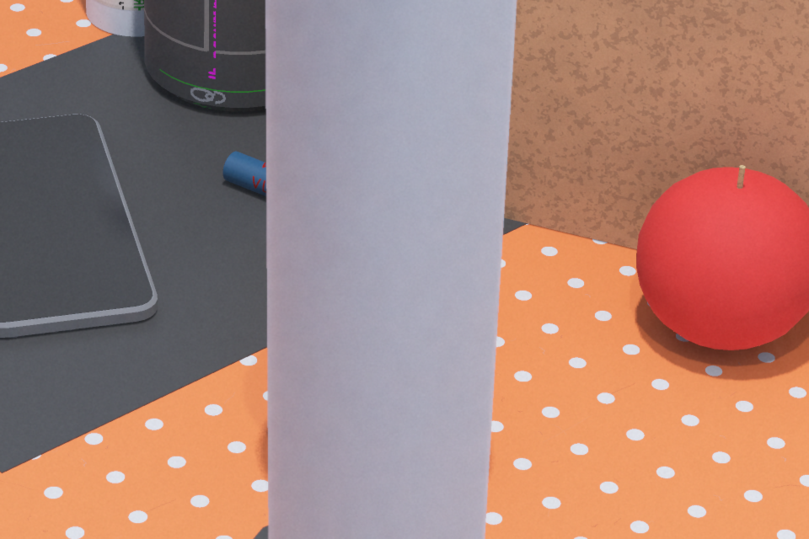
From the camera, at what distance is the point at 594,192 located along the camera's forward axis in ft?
4.121

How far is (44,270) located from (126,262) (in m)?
0.036

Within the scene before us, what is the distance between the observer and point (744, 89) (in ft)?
3.939

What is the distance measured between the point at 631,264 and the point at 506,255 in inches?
2.20

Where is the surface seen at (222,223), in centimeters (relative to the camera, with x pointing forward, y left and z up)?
(126.7, 8.2, 2.1)

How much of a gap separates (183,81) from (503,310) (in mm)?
213

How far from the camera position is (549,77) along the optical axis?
4.037 ft

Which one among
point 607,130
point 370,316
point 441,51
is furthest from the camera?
point 607,130

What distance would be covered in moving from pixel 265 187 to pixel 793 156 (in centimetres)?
24.0

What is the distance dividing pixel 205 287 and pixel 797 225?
25.8 cm

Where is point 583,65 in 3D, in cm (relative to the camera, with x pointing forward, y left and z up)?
(122.1, -7.8, 8.9)

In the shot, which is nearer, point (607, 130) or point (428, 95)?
point (428, 95)

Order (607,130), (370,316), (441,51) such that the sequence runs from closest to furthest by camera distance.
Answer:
(441,51) < (370,316) < (607,130)

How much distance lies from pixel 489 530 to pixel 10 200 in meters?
0.292

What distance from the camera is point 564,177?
4.124ft

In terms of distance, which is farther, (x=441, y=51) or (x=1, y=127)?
(x=1, y=127)

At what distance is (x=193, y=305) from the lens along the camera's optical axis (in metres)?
1.216

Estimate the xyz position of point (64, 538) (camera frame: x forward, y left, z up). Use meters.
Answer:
(1.090, 0.132, -0.104)

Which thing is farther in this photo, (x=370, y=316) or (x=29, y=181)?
(x=29, y=181)

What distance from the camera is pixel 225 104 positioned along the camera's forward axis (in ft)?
4.375

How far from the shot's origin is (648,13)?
1196 mm

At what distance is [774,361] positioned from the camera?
120.3 cm

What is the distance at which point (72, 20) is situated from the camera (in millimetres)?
1406
